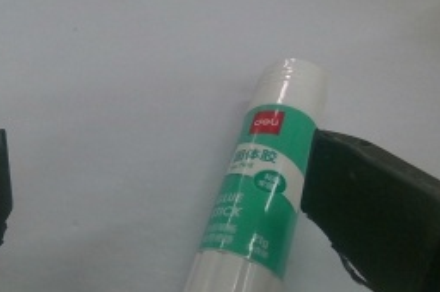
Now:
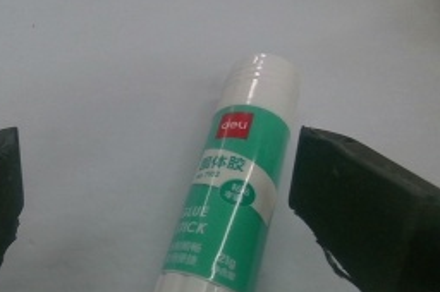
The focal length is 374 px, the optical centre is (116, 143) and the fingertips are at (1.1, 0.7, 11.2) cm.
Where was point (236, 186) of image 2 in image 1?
[269, 176]
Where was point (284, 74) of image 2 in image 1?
[313, 77]
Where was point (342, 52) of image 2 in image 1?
[367, 60]
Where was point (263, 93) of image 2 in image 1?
[294, 94]
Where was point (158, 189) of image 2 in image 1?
[193, 181]
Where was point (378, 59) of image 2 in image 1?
[402, 68]
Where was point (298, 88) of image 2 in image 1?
[326, 91]
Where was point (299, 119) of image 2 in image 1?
[326, 119]
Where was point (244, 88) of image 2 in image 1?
[276, 89]
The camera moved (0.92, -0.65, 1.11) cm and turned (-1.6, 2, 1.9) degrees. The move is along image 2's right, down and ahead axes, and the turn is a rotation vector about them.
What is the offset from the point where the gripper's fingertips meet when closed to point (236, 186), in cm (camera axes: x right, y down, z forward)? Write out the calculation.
In image 1: (269, 176)
Lens distortion: small
Corrected for the turn = (269, 176) rotated by (1.6, -2, -1.9) degrees = (255, 160)
Shift in y = 160 - 186 = -26 px
Pixels from centre = 160 - 143 = 17 px
Depth = (focal length * move down - pixels from centre * move ahead) / shift = (374 * (-0.65) - 17 * 1.11) / (-26) = (-243.1 - 18.87) / (-26) = -261.97 / (-26) = 10.1 cm
Right of the camera = (x - centre x) * depth / focal length = (236 - 116) * 10.1 / 374 = 3.2 cm
Down from the camera = (y - centre y) * depth / focal length = (186 - 143) * 10.1 / 374 = 1.2 cm
Offset = (right, down, depth) - fingertips = (3.2, 1.2, 10.1) - (1.1, 0.7, 11.2) = (2.1, 0.5, -1.1) cm
Between the fingers? maybe
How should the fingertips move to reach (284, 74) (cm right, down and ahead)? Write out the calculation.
In image 1: (313, 77)
Lens distortion: small
Corrected for the turn = (313, 77) rotated by (1.6, -2, -1.9) degrees = (295, 61)
Shift in y = 61 - 74 = -13 px
Pixels from centre = 61 - 143 = -82 px
Depth = (focal length * move down - pixels from centre * move ahead) / shift = (374 * (-0.65) - (-82) * 1.11) / (-13) = (-243.1 - (-91.02)) / (-13) = -152.08 / (-13) = 11.7 cm
Right of the camera = (x - centre x) * depth / focal length = (284 - 116) * 11.7 / 374 = 5.3 cm
Down from the camera = (y - centre y) * depth / focal length = (74 - 143) * 11.7 / 374 = -2.2 cm
Offset = (right, down, depth) - fingertips = (5.3, -2.2, 11.7) - (1.1, 0.7, 11.2) = (4.2, -2.9, 0.5) cm
Between the fingers? no
